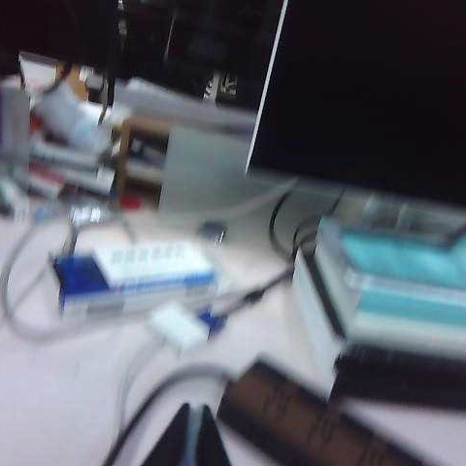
The blue-and-white box seen at (x=134, y=277), as compared with the power strip seen at (x=308, y=427), is found further to the left in the image.
best vertical move in the frame to get away from the power strip seen at (x=308, y=427): up
